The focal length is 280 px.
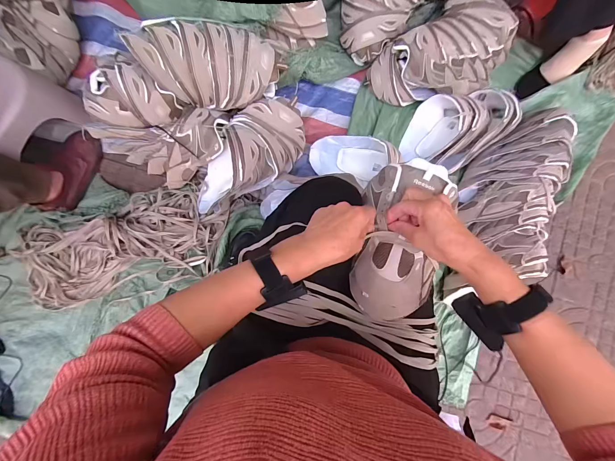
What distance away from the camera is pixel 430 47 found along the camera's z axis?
2.050 feet

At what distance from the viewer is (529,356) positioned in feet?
0.940

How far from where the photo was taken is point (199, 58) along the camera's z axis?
22.14 inches

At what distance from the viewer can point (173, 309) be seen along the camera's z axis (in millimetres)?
279

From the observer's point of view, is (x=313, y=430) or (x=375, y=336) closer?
(x=313, y=430)

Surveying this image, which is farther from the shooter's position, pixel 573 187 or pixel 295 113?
pixel 573 187

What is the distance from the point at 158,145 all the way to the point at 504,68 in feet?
3.256

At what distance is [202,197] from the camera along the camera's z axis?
0.761 meters

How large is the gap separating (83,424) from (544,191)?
34.88 inches

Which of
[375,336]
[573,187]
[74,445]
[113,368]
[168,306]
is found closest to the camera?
[74,445]

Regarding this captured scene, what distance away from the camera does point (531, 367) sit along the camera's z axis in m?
0.285

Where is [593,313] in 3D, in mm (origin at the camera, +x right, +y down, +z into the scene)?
(824, 240, 808)

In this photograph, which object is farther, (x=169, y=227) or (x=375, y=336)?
(x=169, y=227)

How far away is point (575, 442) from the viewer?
25.7 cm

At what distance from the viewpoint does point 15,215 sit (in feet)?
2.317

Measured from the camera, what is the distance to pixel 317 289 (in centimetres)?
41.1

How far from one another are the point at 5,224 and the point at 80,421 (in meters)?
0.812

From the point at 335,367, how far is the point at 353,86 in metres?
0.774

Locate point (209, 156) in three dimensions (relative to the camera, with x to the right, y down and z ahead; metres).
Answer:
(-0.244, -0.185, 0.696)

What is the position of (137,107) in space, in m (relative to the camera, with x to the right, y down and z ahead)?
(-0.362, -0.262, 0.596)

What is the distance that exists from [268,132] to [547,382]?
0.615 meters

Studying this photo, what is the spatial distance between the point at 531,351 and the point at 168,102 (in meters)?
0.730

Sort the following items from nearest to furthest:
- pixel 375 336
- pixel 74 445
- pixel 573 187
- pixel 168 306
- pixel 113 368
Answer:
1. pixel 74 445
2. pixel 113 368
3. pixel 168 306
4. pixel 375 336
5. pixel 573 187
